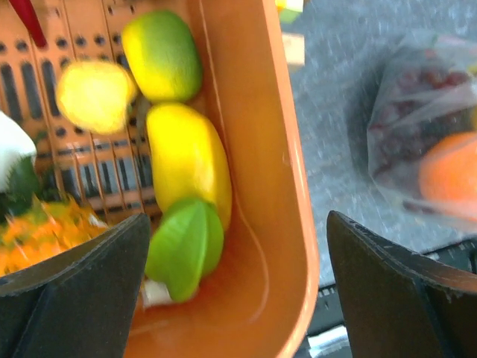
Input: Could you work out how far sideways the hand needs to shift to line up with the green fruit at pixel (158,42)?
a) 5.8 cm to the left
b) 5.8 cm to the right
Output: a
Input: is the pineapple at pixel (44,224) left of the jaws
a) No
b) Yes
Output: b
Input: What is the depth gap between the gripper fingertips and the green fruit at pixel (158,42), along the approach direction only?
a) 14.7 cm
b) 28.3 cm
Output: a
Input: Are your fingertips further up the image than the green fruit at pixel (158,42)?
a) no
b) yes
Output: a
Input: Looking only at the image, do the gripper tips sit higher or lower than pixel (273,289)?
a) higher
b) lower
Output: a
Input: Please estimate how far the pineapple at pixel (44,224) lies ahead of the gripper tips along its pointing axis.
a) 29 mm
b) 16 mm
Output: a
